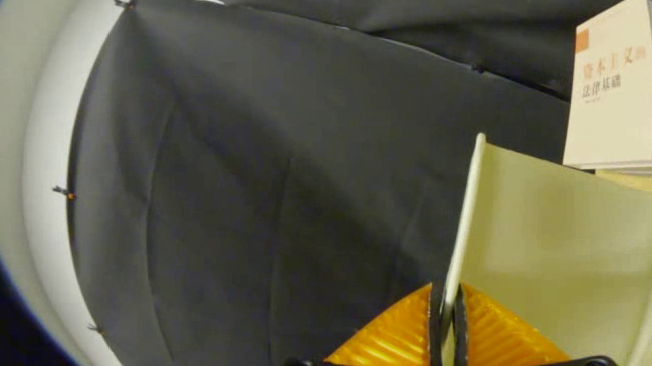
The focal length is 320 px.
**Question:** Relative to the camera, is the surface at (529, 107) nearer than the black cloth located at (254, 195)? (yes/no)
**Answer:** yes

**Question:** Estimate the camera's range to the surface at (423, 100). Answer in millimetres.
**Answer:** 712 mm

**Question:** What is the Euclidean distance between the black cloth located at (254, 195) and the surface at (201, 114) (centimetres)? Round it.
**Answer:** 30 cm

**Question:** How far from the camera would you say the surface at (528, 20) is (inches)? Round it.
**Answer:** 18 in

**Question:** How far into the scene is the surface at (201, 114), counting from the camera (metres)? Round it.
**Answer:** 0.86 m

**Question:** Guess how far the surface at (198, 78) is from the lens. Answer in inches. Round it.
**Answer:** 33 in

